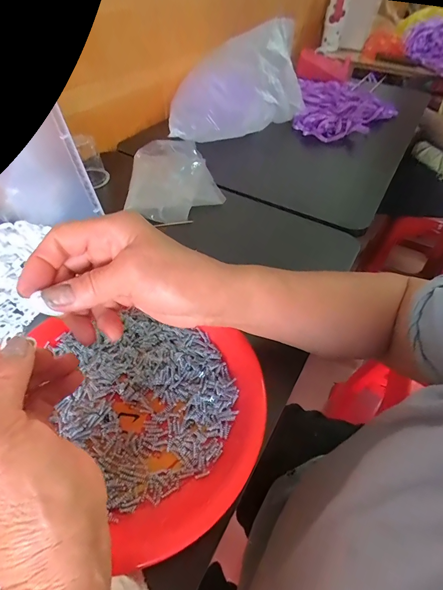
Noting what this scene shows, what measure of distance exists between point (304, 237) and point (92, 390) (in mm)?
374

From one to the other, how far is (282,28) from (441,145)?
661mm

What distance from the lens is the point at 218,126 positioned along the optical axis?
0.608 m

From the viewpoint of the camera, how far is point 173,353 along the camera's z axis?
0.313 m

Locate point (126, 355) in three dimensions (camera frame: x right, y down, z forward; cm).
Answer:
(-9.2, 5.9, 30.8)

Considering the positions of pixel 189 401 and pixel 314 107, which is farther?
pixel 314 107

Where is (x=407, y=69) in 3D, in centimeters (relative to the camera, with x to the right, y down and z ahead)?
(65.7, -79.7, 113.2)

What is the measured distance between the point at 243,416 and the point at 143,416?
0.086m

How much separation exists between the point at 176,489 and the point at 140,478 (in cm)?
2.9

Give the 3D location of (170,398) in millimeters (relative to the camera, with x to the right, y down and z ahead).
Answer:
(-46, 93, 286)

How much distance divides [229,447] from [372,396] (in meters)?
0.953

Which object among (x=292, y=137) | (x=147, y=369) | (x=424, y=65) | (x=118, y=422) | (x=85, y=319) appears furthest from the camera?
(x=424, y=65)

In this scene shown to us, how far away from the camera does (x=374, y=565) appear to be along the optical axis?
0.604ft

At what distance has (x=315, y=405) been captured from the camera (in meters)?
1.141

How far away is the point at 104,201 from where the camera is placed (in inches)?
22.72

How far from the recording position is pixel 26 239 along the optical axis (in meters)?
0.387

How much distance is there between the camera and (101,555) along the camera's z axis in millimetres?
164

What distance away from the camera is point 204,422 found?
0.274 m

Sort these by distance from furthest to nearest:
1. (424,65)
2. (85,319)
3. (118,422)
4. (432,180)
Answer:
(424,65), (432,180), (118,422), (85,319)

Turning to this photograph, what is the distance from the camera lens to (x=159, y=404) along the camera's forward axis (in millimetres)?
283

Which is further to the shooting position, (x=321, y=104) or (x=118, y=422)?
(x=321, y=104)

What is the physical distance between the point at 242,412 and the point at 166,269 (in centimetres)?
14.6

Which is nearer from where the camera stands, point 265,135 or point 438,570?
point 438,570
